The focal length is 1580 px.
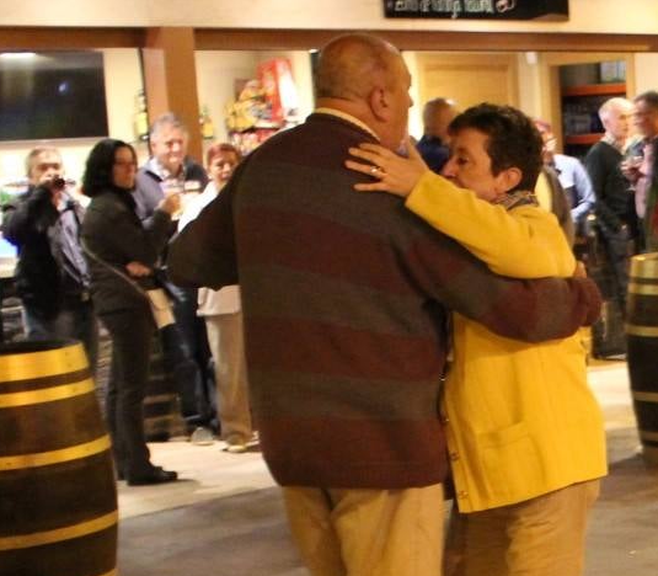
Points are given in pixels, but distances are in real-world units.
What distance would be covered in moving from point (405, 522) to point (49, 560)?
2238mm

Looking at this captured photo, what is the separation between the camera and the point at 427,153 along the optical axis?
7890 millimetres

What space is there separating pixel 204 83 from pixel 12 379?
599 centimetres

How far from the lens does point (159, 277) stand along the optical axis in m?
7.58

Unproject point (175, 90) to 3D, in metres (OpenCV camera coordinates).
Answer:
(-0.91, -1.17, 9.43)

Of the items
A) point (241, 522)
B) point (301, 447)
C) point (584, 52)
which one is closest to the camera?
point (301, 447)

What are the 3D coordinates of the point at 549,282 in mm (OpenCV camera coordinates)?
(440, -10, 3193)

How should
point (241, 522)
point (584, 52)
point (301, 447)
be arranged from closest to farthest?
point (301, 447), point (241, 522), point (584, 52)

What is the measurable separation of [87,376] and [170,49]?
4.50 metres

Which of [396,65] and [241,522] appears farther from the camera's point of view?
[241,522]

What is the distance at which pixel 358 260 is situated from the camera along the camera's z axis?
306 centimetres

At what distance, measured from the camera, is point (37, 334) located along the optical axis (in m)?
7.94

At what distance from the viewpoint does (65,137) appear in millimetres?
10412

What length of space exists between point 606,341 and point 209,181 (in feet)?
12.2

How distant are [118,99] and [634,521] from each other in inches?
203

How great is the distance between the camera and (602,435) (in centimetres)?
337

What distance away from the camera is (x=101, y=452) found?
5.15 meters

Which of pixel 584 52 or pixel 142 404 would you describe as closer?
pixel 142 404

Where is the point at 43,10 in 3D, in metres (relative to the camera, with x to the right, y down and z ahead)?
(-1.57, -1.53, 8.75)

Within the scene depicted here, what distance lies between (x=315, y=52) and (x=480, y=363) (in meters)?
7.62

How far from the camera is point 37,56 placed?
9.82 meters

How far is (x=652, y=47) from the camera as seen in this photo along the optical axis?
1250 cm

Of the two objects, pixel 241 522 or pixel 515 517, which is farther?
pixel 241 522
